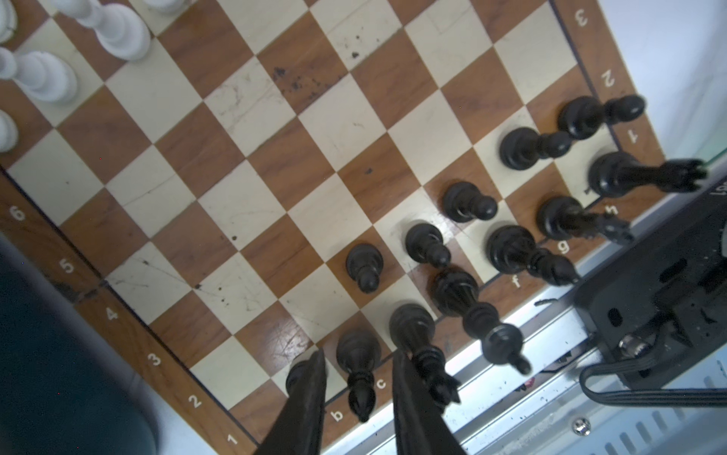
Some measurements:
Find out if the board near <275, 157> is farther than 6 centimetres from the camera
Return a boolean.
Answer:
True
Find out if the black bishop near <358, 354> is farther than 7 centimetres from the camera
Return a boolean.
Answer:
True
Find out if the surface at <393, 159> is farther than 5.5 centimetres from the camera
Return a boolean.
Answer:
True
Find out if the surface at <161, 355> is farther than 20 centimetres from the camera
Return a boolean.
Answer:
False
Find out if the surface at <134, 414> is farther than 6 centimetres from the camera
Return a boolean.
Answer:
True
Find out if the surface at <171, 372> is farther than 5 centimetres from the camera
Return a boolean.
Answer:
True
